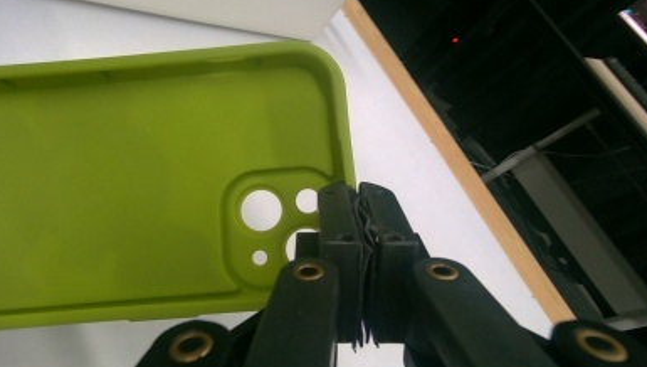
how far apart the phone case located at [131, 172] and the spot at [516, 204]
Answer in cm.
216.2cm

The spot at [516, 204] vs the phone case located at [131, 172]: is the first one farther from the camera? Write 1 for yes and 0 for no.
1

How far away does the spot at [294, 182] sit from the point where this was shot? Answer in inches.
3.9in

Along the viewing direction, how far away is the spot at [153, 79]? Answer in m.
0.097m

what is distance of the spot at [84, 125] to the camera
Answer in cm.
9.5cm

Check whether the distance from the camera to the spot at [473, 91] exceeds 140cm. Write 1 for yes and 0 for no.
1

